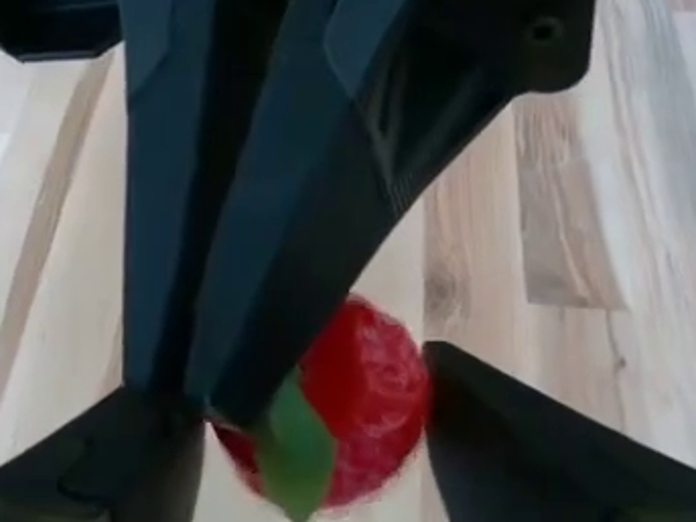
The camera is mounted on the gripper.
Q1. So how far away from us is the point at 490,37 in this picture?
A1. 0.099m

Q2. For this image, determine the depth of the point at 276,291.
A2. 0.071m

Q3. depth of the point at 516,143
A3. 0.337m

